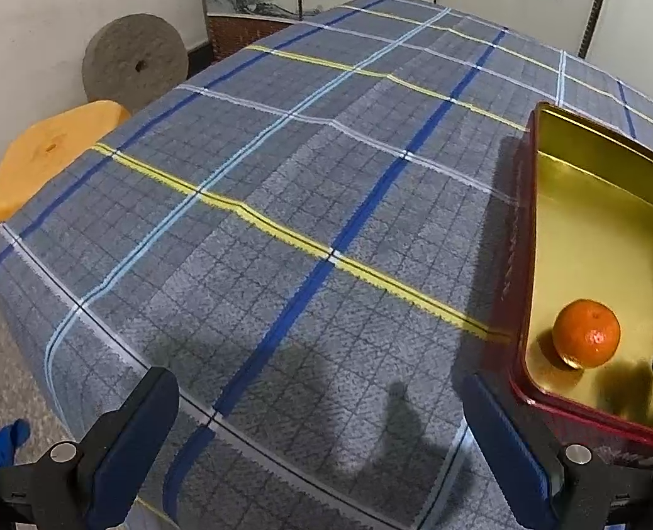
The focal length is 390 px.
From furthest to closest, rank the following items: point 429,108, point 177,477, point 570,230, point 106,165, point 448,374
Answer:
point 429,108 → point 106,165 → point 570,230 → point 448,374 → point 177,477

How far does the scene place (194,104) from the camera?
1.044ft

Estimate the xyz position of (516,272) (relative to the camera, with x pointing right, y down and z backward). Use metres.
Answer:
(0.093, 0.004, -0.173)

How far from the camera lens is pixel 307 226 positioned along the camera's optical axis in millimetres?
231

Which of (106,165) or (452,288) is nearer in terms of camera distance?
(452,288)

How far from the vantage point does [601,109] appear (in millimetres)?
357

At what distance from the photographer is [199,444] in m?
0.153

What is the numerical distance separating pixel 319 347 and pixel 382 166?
0.470ft

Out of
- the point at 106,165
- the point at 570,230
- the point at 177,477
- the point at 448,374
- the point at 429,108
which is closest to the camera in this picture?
the point at 177,477

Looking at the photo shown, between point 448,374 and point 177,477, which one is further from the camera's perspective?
point 448,374

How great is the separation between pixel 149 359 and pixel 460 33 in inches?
21.59

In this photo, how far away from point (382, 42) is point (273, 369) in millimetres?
412

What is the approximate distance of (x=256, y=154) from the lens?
0.273 metres

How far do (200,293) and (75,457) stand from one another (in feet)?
0.465

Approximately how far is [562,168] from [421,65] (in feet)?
0.640

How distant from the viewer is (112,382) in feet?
0.549

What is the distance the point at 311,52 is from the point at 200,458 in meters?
0.404

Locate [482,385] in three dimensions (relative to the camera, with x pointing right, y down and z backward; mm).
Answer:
(43, 33, -97)

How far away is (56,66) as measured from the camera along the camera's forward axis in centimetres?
100.5

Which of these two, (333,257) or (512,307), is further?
(333,257)

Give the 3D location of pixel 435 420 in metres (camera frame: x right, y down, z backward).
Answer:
(0.050, 0.071, -0.163)

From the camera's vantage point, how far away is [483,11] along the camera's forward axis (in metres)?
0.838

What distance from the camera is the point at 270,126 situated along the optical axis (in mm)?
294
